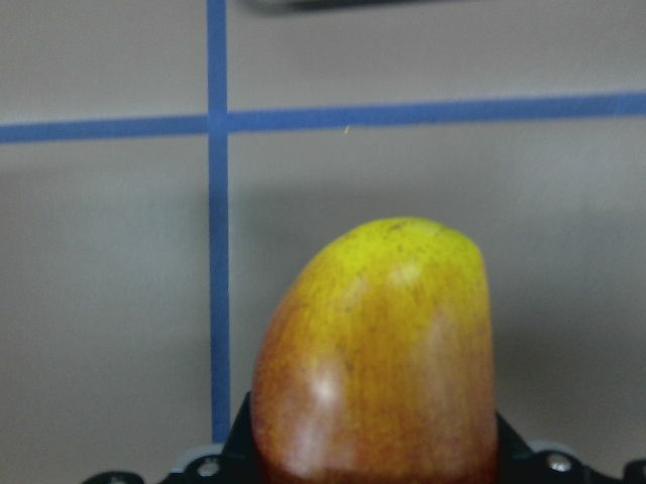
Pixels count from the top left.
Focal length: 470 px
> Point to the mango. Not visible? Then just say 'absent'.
<379, 353>
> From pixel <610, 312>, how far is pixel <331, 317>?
0.16 m
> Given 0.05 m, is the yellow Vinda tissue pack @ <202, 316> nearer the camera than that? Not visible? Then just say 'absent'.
absent
